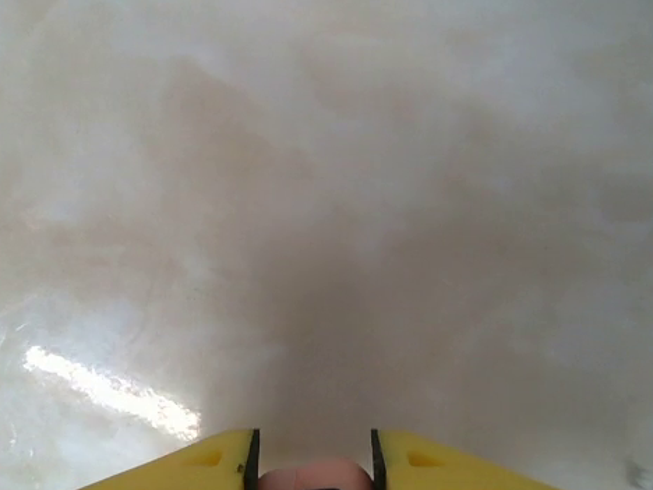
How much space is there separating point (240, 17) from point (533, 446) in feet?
0.316

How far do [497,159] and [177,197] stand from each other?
0.191 feet

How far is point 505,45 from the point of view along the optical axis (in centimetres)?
9.6

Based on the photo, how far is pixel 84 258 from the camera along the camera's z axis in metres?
0.103

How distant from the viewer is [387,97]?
9.8cm

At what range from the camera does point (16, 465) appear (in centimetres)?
10.8

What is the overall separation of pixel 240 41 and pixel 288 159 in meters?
0.022

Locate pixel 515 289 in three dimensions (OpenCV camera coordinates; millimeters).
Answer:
(35, 8, 101)

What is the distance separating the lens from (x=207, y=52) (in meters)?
0.098

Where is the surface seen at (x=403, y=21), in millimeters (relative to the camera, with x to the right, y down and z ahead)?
(13, -39, 96)

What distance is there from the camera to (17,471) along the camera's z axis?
0.109m

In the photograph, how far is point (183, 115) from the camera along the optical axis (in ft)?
0.326

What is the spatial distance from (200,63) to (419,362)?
0.068 m

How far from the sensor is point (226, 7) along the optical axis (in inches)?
3.81

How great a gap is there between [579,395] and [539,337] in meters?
0.014

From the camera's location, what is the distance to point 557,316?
0.334ft

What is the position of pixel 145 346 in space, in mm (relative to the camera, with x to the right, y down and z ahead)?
(-35, 20, 105)

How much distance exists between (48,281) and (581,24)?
10.8 centimetres
